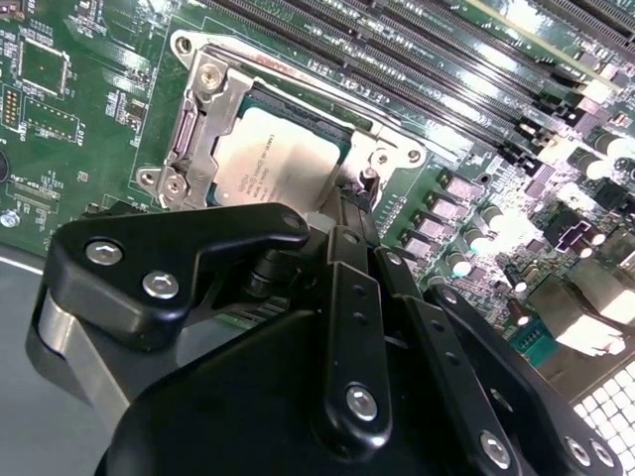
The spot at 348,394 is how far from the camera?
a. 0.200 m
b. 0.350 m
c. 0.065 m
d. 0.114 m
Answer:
c. 0.065 m
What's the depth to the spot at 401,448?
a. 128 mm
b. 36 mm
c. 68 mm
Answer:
c. 68 mm
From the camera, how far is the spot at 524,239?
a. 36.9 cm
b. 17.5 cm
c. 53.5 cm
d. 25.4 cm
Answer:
b. 17.5 cm
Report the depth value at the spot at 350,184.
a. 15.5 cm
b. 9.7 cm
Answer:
a. 15.5 cm
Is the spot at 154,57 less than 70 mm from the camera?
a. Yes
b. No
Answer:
b. No
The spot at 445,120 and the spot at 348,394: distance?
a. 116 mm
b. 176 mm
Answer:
a. 116 mm
